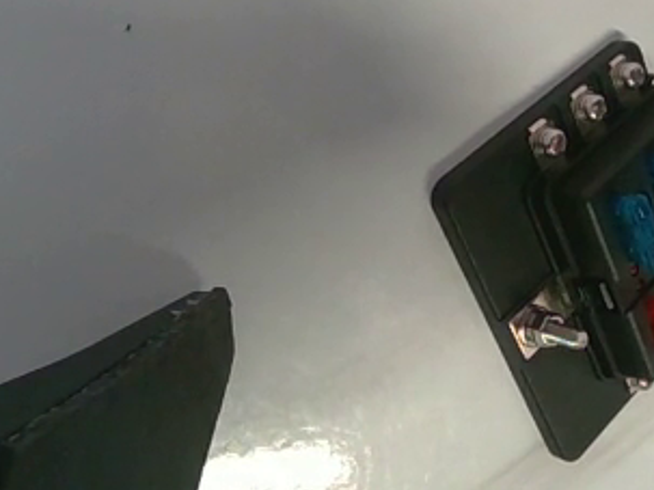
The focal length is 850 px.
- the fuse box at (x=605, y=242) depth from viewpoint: 0.184 meters
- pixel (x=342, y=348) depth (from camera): 0.178 meters
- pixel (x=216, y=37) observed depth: 0.154 meters
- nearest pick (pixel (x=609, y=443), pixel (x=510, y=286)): pixel (x=510, y=286)
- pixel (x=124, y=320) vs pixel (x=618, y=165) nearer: pixel (x=124, y=320)
